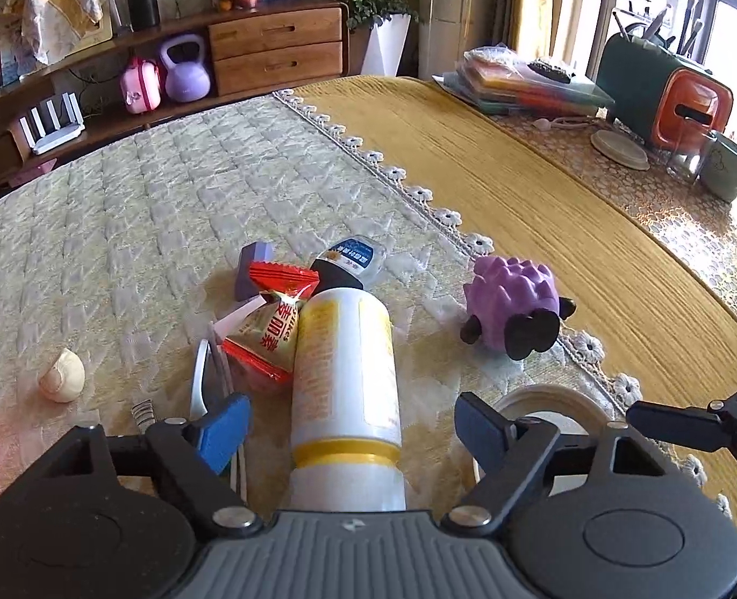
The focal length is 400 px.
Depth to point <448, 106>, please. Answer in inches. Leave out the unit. 17.7
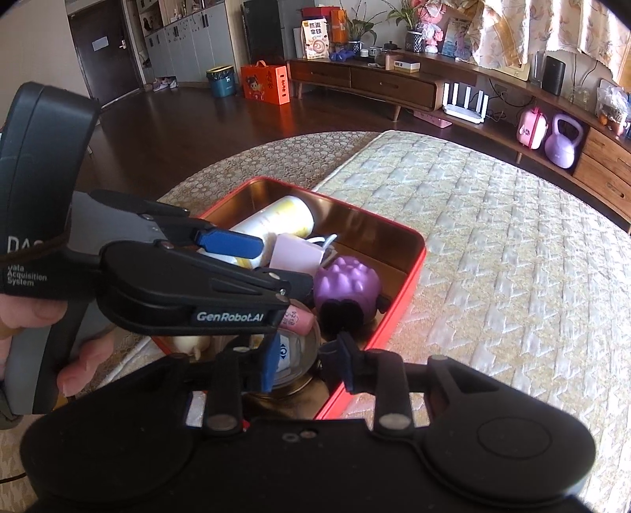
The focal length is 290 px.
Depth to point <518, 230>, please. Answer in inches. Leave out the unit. 11.7
